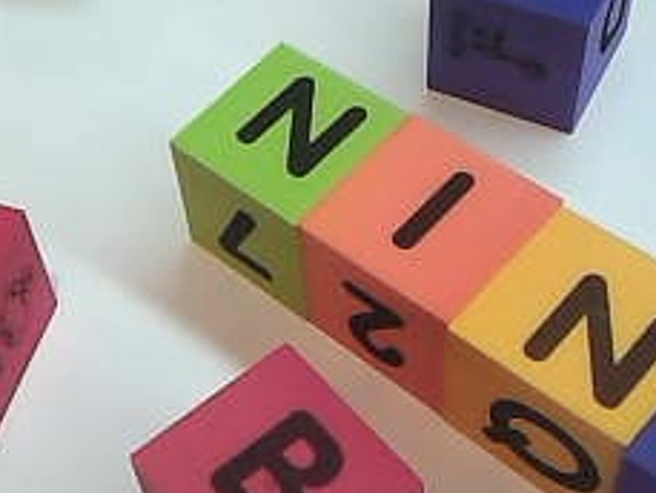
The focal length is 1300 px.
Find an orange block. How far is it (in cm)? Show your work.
Location: (431, 213)
Edge pixels: (351, 348), (472, 146)
Apparent span = √((472 − 351)² + (348 − 146)²) = 235 px
True span ≈ 6.7 cm
Depth = focal length × true span ÷ apparent span = 1300 × 6.7 ÷ 235 = 37.1 cm
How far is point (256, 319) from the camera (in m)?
0.399
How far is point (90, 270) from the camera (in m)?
0.420
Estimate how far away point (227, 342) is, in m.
0.395
